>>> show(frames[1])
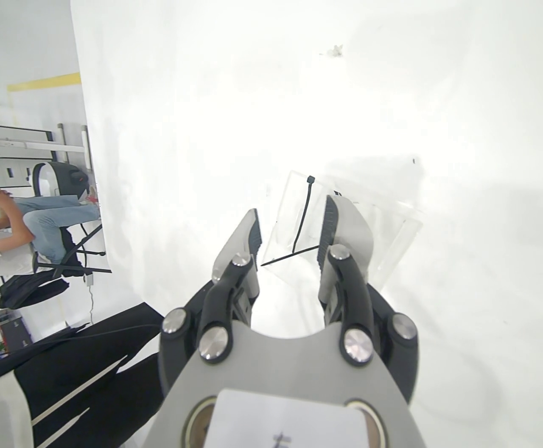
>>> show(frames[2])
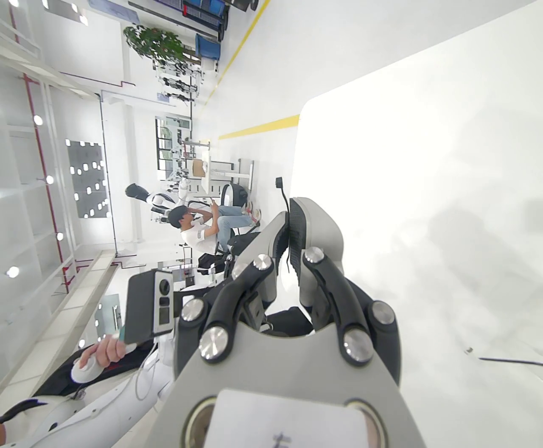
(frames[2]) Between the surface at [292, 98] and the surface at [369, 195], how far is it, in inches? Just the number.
72.5

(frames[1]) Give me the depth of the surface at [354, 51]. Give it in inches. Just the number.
5.6

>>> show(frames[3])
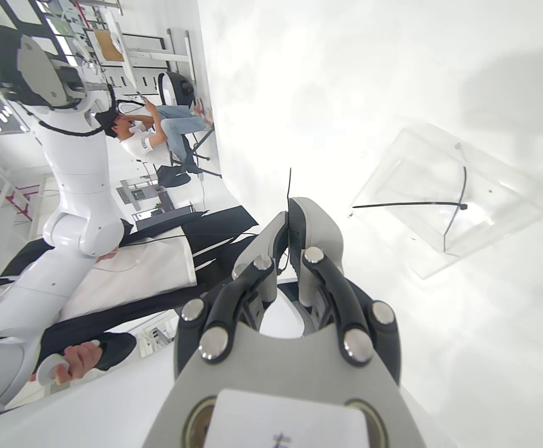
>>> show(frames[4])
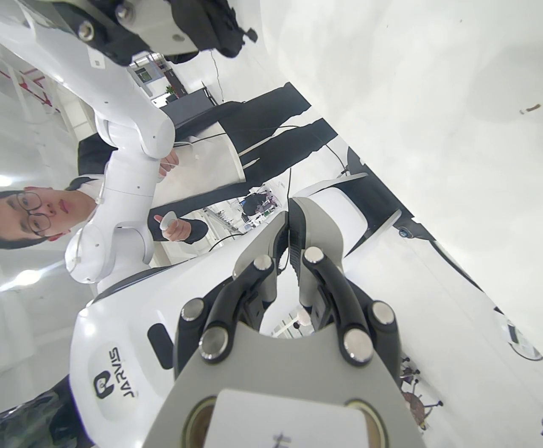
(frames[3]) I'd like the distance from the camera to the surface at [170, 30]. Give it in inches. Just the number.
89.9

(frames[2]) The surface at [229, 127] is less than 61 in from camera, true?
no

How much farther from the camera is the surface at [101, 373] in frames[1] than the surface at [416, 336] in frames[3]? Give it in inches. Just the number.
12.0

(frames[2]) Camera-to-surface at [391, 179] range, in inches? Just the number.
12.4

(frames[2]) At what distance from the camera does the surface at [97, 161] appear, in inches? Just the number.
197.4

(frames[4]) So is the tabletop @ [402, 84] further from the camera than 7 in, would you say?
yes

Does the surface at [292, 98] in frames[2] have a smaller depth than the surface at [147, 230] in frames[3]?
no

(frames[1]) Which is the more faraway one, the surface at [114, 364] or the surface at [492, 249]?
surface at [114, 364]

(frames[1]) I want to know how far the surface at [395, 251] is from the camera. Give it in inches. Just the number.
5.9

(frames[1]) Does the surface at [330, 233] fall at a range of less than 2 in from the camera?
no

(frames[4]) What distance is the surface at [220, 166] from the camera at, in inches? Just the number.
27.5

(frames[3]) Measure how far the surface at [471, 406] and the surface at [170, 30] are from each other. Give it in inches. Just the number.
139.9

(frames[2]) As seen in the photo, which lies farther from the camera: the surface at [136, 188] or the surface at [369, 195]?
surface at [136, 188]

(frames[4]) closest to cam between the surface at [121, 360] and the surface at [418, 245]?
surface at [121, 360]

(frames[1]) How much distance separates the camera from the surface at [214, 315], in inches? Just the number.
2.5

